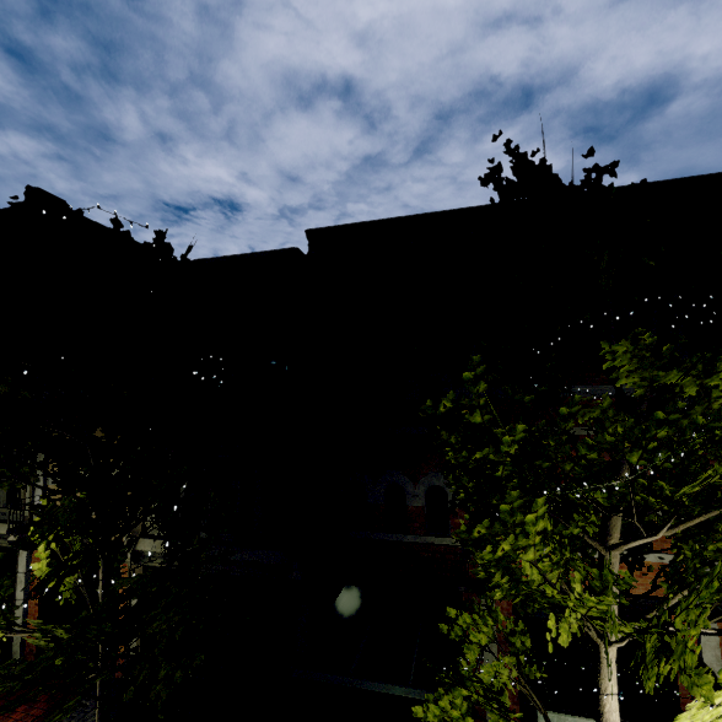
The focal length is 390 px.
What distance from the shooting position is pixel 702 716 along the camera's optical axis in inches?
158

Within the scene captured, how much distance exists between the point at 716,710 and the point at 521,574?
7.45ft

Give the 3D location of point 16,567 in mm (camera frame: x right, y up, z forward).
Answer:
(-10641, -6385, 12016)

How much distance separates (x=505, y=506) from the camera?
145 inches

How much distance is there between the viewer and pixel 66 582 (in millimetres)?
7953

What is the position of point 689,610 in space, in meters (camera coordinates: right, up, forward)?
(2.40, -1.82, 2.96)

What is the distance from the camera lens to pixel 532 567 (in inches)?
154

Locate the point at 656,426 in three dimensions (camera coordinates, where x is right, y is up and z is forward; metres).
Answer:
(2.85, -0.63, 3.87)

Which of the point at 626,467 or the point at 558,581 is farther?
the point at 626,467

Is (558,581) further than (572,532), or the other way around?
(558,581)

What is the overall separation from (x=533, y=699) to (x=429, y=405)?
197 inches

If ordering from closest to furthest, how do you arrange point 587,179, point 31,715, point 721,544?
1. point 587,179
2. point 721,544
3. point 31,715

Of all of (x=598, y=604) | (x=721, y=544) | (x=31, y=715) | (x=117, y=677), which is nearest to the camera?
(x=598, y=604)

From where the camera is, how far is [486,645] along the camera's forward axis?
6223mm

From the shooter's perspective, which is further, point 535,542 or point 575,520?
point 575,520

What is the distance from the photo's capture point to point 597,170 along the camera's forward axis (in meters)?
3.85

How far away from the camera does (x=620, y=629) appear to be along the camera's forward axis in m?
3.92

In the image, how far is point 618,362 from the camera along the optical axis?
3.88 meters

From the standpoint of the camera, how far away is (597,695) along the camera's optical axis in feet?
16.1

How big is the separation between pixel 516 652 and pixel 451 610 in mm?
1035

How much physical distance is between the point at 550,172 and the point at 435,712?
7197 mm

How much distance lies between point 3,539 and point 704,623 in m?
16.9

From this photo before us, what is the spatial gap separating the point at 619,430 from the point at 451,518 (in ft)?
19.7
